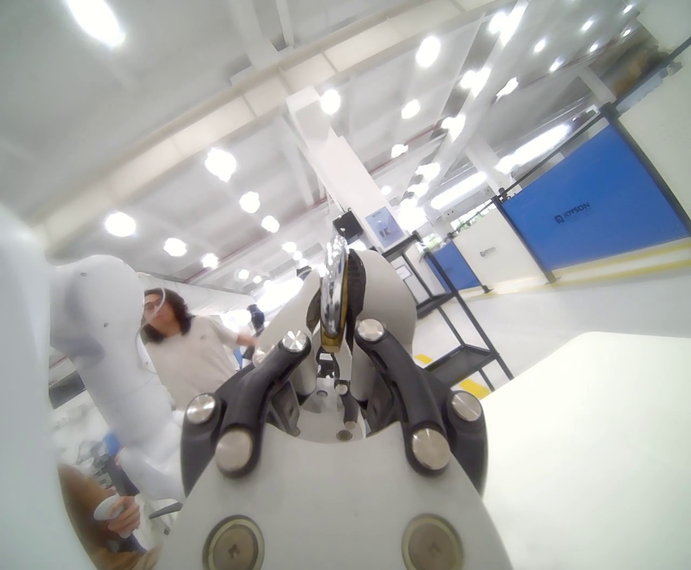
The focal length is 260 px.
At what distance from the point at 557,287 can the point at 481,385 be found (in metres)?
1.656

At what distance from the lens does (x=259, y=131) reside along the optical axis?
3627mm

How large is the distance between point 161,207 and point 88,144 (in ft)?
3.748

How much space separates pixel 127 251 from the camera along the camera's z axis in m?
4.116

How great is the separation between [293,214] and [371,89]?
2.893 m

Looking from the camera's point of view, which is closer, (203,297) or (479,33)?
(479,33)

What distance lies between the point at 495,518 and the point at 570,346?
0.400 m

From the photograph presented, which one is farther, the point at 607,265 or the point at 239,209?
the point at 239,209

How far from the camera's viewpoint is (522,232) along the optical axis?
2.982 meters

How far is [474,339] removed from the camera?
2.614 meters

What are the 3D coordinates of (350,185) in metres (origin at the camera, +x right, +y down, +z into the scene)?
(0.113, -1.185, 3.538)

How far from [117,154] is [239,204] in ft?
6.065

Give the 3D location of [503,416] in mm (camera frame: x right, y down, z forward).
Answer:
(302, 269, 468)

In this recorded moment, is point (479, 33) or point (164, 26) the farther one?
point (479, 33)

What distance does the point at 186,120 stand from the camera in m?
3.089

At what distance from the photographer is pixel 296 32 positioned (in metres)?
2.984

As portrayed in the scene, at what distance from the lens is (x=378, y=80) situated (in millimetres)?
3730

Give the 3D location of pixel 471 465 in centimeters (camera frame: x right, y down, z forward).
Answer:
(3.4, 5.1, 6.6)

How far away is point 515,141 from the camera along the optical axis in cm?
603.8

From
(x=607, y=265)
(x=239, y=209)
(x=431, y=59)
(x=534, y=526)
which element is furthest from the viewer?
(x=239, y=209)

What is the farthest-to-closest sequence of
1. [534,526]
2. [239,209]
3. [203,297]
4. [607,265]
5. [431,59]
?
[203,297], [239,209], [431,59], [607,265], [534,526]

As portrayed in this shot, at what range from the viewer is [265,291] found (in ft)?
21.489

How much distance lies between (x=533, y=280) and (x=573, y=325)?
1.555m
